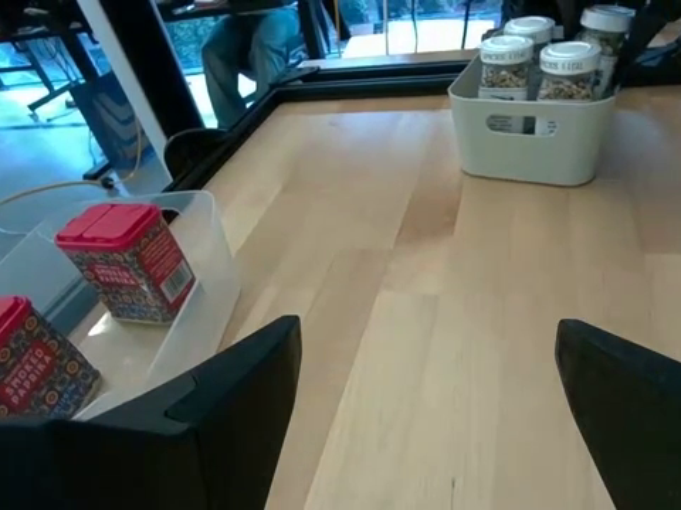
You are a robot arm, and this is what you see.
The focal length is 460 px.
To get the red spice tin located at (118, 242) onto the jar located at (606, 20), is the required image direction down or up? up
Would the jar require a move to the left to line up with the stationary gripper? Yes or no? Yes
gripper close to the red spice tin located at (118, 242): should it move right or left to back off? right
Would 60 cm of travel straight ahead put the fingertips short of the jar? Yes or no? No
